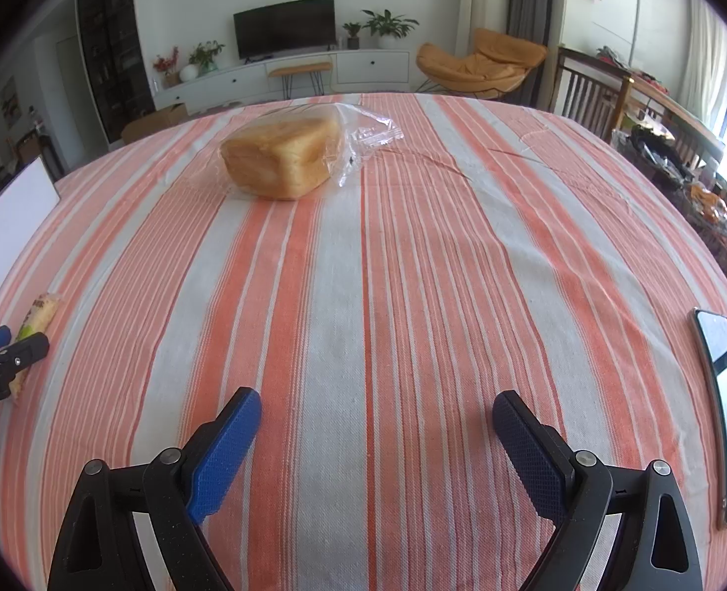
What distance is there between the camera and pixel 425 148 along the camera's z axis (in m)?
0.256

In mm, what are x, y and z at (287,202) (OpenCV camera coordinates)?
(-54, -65, 204)

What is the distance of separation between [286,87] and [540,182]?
8.469 ft

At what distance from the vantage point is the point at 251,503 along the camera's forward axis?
3.44 inches

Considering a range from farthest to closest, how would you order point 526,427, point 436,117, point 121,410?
point 436,117 → point 121,410 → point 526,427

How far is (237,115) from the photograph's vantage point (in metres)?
0.379

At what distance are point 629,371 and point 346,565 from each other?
157mm

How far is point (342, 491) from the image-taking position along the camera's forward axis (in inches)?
3.60

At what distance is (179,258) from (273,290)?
82mm

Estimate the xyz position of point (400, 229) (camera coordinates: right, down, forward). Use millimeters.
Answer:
(22, -39, 178)

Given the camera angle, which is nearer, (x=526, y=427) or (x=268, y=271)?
(x=526, y=427)

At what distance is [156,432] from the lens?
103mm

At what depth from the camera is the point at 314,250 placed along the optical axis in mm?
170

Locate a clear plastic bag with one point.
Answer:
[283,157]

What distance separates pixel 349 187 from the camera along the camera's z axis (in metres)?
0.211

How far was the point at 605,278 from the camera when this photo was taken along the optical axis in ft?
0.493

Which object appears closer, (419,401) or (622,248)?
(419,401)

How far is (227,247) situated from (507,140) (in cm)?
30.1
